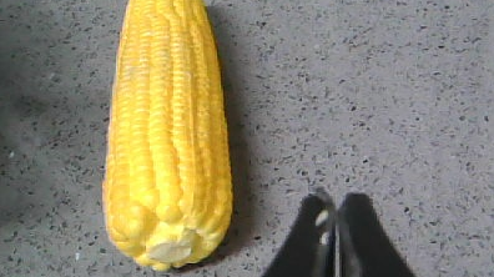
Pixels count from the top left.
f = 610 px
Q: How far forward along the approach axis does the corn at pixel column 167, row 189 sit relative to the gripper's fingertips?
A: 101 mm ahead.
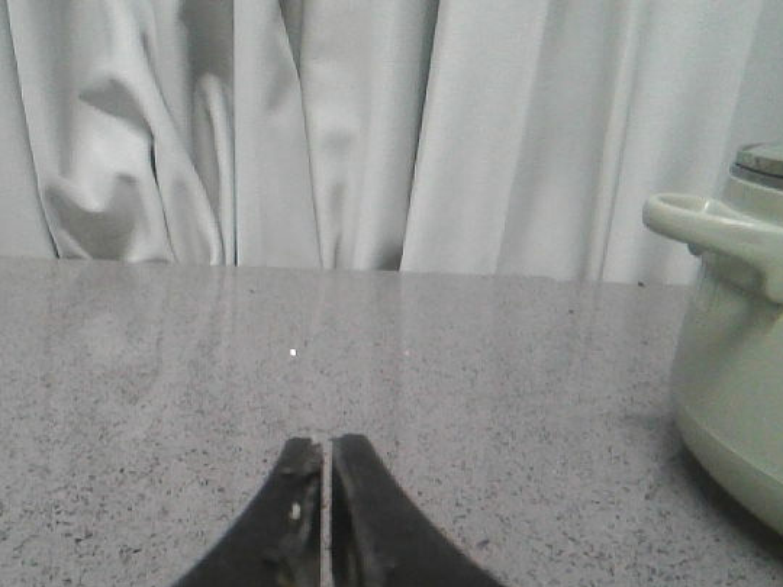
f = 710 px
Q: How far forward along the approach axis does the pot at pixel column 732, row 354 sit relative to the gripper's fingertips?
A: 148 mm ahead.
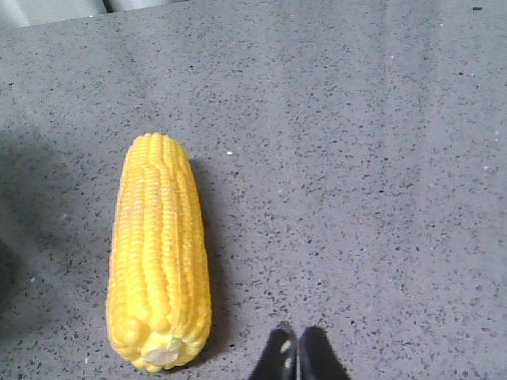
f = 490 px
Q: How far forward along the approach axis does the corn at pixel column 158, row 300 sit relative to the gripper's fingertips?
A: 104 mm ahead.
